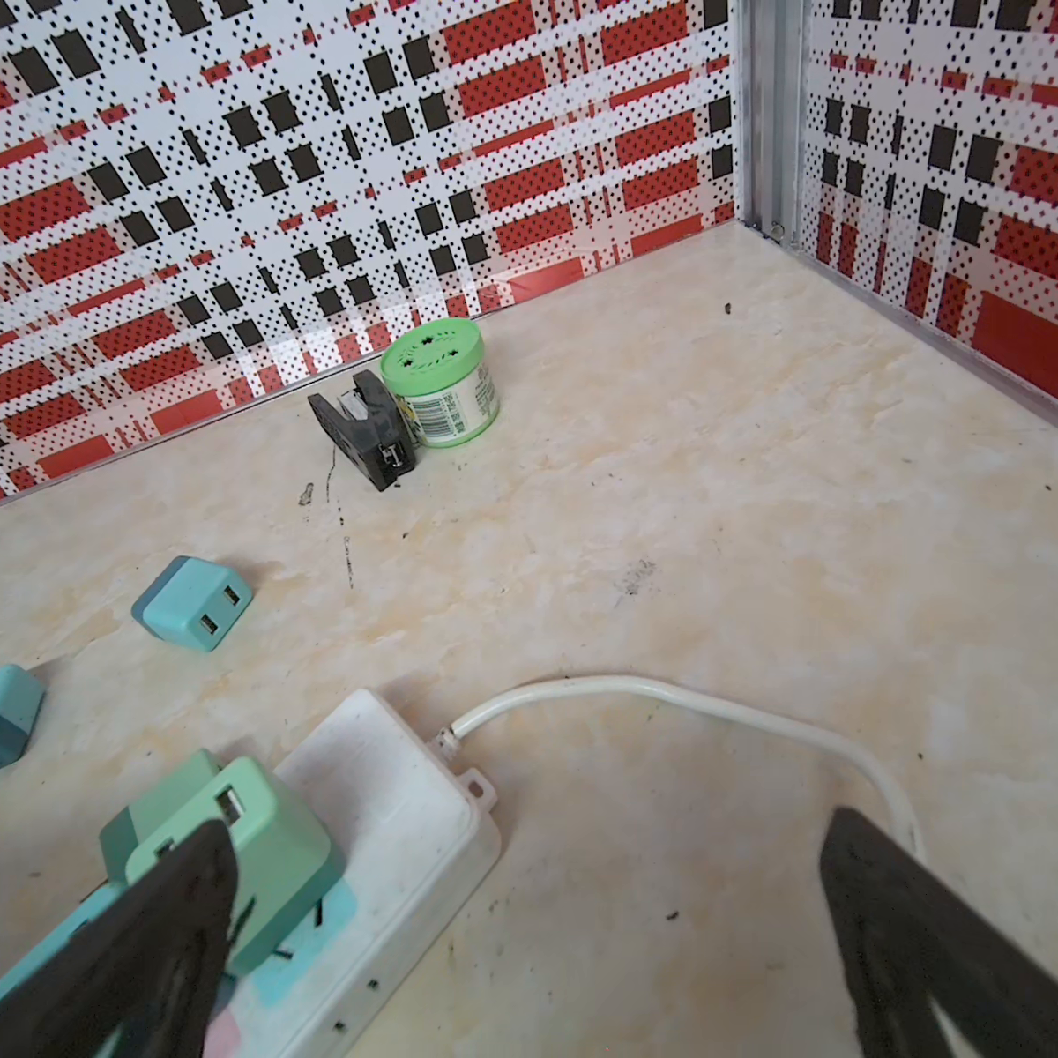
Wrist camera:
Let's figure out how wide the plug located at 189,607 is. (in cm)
About 5.0 cm
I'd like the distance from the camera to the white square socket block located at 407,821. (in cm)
About 19.5 cm
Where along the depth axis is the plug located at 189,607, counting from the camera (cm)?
About 30.7 cm
